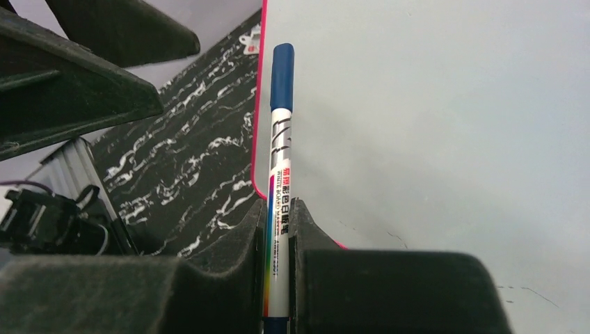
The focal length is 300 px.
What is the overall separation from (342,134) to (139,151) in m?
0.449

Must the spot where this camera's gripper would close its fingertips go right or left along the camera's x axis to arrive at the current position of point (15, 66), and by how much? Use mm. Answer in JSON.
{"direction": "left", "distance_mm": 89}

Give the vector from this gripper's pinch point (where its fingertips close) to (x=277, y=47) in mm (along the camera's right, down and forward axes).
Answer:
(-2, -84, 14)

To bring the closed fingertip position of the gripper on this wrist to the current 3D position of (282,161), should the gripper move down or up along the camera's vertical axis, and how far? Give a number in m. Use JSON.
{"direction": "up", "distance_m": 0.022}

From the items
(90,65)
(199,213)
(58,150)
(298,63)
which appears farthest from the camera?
(58,150)

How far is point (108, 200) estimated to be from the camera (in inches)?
21.34

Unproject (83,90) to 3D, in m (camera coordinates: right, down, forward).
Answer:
(-0.079, -0.030, 0.112)

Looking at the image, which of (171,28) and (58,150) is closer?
(171,28)

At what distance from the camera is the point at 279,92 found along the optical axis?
0.500 feet

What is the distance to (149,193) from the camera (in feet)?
1.697

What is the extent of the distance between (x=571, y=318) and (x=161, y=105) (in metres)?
0.309

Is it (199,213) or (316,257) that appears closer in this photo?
(316,257)

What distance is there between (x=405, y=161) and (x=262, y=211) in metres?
0.179

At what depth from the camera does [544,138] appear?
0.197m

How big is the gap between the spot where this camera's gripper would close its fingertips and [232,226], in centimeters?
30.7

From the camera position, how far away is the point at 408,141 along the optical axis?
0.843 ft

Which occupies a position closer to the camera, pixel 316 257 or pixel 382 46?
pixel 316 257

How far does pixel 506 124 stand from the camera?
0.682 feet

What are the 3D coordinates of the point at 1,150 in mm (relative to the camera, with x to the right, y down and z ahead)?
(-113, -8, 115)

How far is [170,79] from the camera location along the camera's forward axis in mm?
670

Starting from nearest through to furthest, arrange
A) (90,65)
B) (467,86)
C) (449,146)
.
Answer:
(90,65), (467,86), (449,146)

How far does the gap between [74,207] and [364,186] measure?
396mm

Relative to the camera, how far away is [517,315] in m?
0.245

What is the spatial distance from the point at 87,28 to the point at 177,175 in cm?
36.6

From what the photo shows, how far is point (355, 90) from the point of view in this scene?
273 millimetres

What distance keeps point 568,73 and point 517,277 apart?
6.06 inches

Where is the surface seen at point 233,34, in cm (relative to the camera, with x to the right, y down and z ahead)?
(-14.1, -30.9, 68.3)
